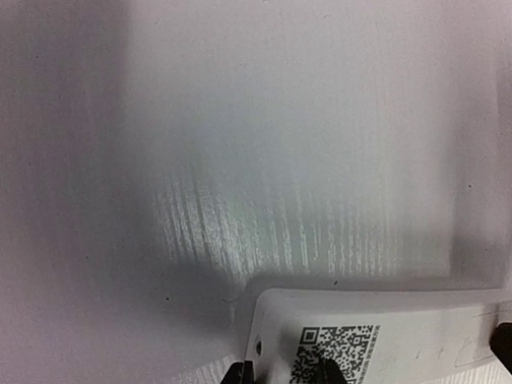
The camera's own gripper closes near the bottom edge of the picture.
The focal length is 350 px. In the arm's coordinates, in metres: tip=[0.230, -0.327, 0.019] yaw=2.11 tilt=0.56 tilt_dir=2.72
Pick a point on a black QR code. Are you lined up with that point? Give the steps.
Black QR code: at (347, 344)
Going straight down, the gripper lands at: (281, 378)
Gap right in the image ≈ 0.021 m
Gap up in the image ≈ 0.008 m
Image right, in the arm's axes = (cos(yaw), sin(yaw)) = (cos(2.11), sin(2.11)) = (-0.513, 0.858)
Image up, in the arm's axes = (-sin(yaw), cos(yaw)) = (-0.858, -0.513)
Move = gap right · image right + gap up · image up = 0.021 · (-0.513, 0.858) + 0.008 · (-0.858, -0.513) = (-0.018, 0.014) m
New position = tip + move = (0.230, -0.327) + (-0.018, 0.014) = (0.212, -0.313) m
Length of the move = √((-0.018)² + 0.014²) = 0.023 m
Lined up (within 0.02 m)? 0.023 ≥ 0.02, so no
